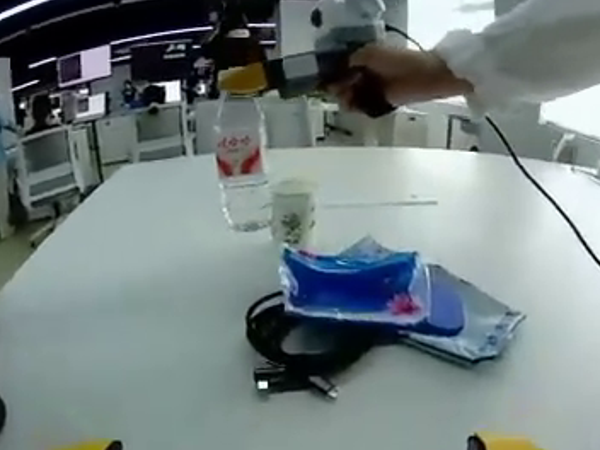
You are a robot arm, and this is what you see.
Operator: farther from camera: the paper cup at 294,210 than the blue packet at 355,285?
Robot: yes
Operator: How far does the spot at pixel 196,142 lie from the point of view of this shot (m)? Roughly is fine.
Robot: 1.29 metres
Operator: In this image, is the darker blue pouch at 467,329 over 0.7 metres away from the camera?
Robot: no
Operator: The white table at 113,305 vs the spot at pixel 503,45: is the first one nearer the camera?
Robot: no
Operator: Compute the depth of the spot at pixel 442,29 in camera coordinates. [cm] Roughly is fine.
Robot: 354 centimetres
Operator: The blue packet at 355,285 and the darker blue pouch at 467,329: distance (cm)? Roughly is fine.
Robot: 12 centimetres
